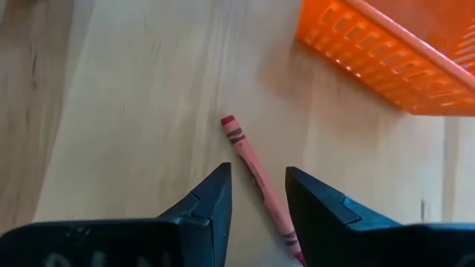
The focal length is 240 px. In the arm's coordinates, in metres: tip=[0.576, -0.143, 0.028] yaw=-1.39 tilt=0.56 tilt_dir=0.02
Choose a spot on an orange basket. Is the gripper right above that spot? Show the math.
Orange basket: pixel (386, 60)
Spot straight below the gripper: (257, 175)
Error right in the image ~ 0.055 m
Error up in the image ~ 0.053 m
Image right, in the arm's axes = (cos(yaw), sin(yaw)) = (cos(-1.39), sin(-1.39)) = (0.180, -0.984)
Image up, in the arm's axes = (-sin(yaw), cos(yaw)) = (0.984, 0.180)
Move = error right * image right + error up * image up = 0.055 * (0.180, -0.984) + 0.053 * (0.984, 0.180) = (0.062, -0.045) m
Goal = tip + move = (0.576, -0.143) + (0.062, -0.045) = (0.638, -0.188) m
Length of the move = sqrt(0.062**2 + (-0.045)**2) = 0.077 m
Lined up (within 0.02 m)? 0.077 >= 0.02, so no
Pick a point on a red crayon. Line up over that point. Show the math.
Red crayon: pixel (241, 144)
Spot straight below the gripper: (257, 175)
Error right in the image ~ -0.009 m
Error up in the image ~ 0.017 m
Image right, in the arm's axes = (cos(yaw), sin(yaw)) = (cos(-1.39), sin(-1.39)) = (0.180, -0.984)
Image up, in the arm's axes = (-sin(yaw), cos(yaw)) = (0.984, 0.180)
Move = error right * image right + error up * image up = -0.009 * (0.180, -0.984) + 0.017 * (0.984, 0.180) = (0.015, 0.012) m
Goal = tip + move = (0.576, -0.143) + (0.015, 0.012) = (0.591, -0.131) m
Length of the move = sqrt(0.015**2 + 0.012**2) = 0.019 m
Lined up before moving (within 0.02 m)? 0.019 < 0.02, so yes
